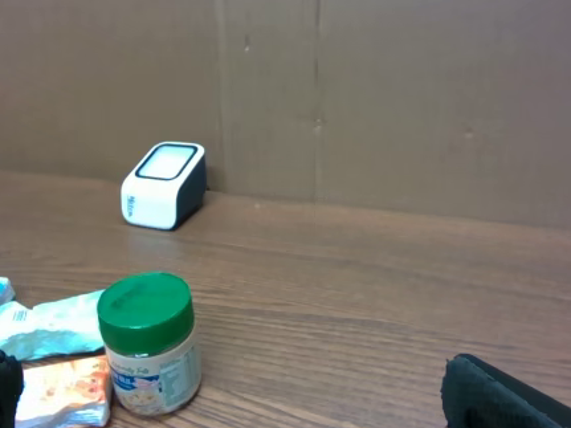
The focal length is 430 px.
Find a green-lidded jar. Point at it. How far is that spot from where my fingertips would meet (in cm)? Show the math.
Where the fingertips would meet: pixel (239, 376), depth ≈ 9.5 cm
Green-lidded jar: pixel (145, 306), depth ≈ 29.3 cm
Ahead = object depth - fingertip depth = 29.3 - 9.5 = 19.8 cm
Right of the fingertips ≈ -6.5 cm
Down from the fingertips ≈ 2.6 cm
Straight-line distance = √(ahead² + right² + down²) = √(19.8² + (-6.5)² + 2.6²) = 21.0 cm
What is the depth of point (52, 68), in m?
0.763
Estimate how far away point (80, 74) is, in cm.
74.3
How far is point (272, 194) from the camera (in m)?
0.676
